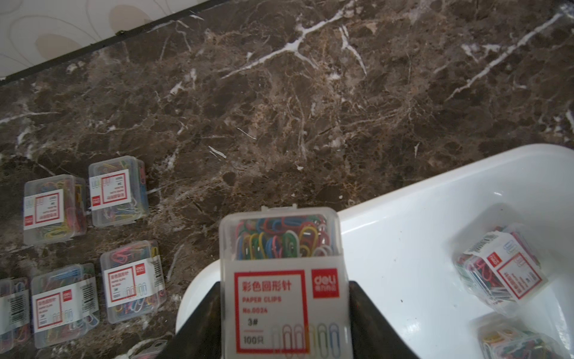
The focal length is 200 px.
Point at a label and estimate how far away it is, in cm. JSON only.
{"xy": [110, 192], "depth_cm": 22.3}
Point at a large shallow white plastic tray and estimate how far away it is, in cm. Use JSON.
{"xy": [405, 229], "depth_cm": 21.7}
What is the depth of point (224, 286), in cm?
8.1
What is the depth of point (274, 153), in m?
0.243
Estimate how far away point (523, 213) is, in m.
0.215
